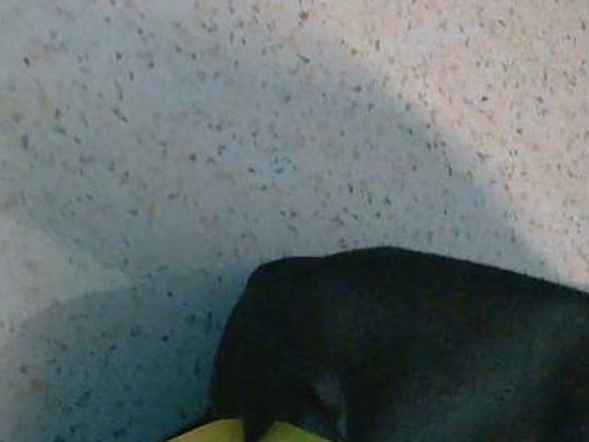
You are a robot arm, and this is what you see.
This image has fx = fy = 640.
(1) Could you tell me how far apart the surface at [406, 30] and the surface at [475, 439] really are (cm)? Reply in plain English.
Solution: From the surface at [406, 30] to the surface at [475, 439] it is 17.8 centimeters.
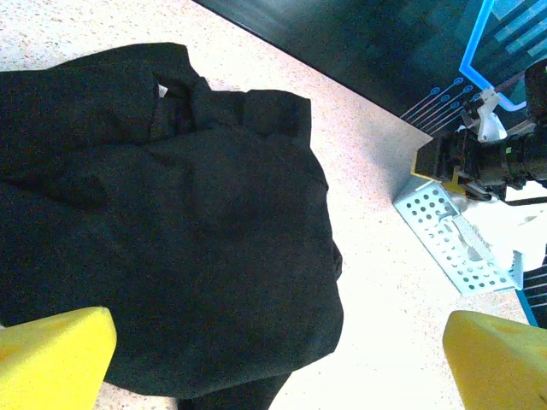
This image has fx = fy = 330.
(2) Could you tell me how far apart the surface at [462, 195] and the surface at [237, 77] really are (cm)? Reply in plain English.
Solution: From the surface at [462, 195] to the surface at [237, 77] it is 34.9 centimeters.
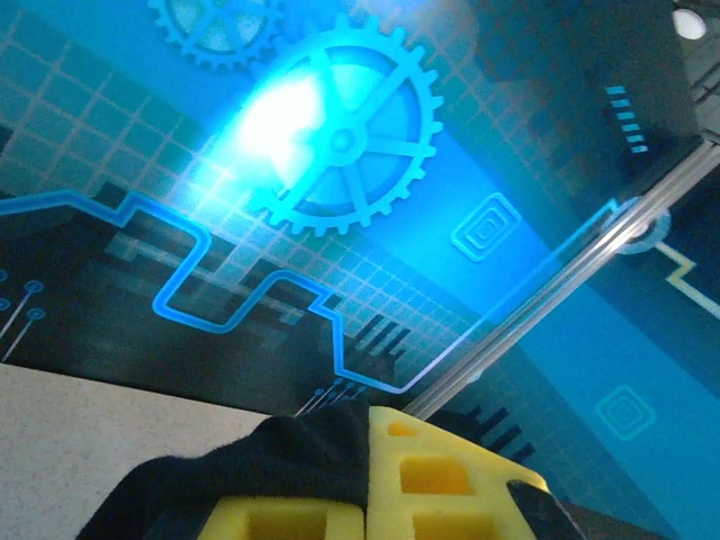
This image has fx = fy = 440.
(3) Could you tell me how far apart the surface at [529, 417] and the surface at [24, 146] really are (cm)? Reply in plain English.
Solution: From the surface at [529, 417] to the surface at [24, 146] it is 90.8 centimeters.
